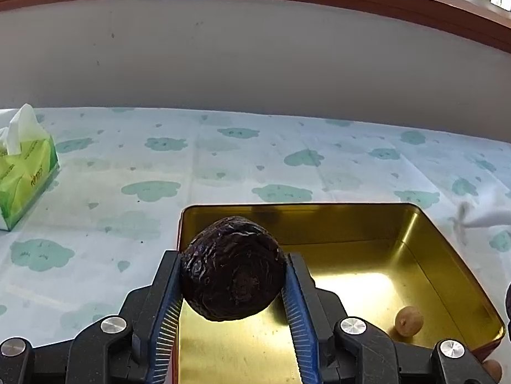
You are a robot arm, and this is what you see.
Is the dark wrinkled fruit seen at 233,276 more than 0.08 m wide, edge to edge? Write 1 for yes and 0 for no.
0

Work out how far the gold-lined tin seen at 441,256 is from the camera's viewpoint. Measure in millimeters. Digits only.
265

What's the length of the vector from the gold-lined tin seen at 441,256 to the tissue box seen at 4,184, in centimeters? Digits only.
43.7

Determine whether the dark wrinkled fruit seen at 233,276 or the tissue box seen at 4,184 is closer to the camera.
dark wrinkled fruit

